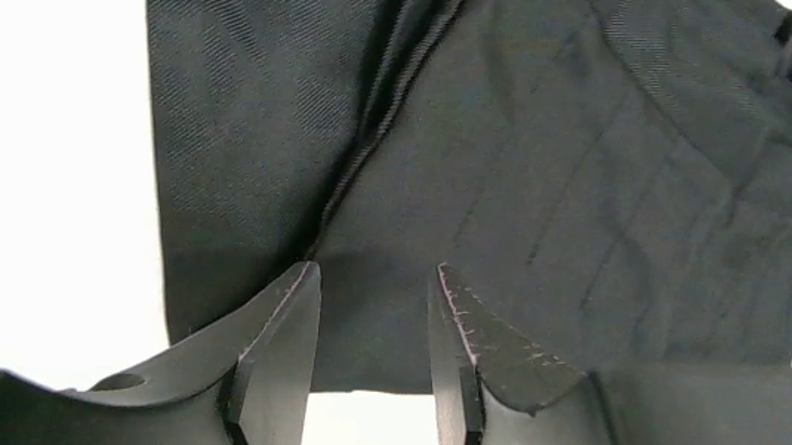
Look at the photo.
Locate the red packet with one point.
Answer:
I don't see the red packet anywhere in the frame.
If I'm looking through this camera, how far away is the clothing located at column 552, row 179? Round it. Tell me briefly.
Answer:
The clothing located at column 552, row 179 lies at roughly 9 in from the camera.
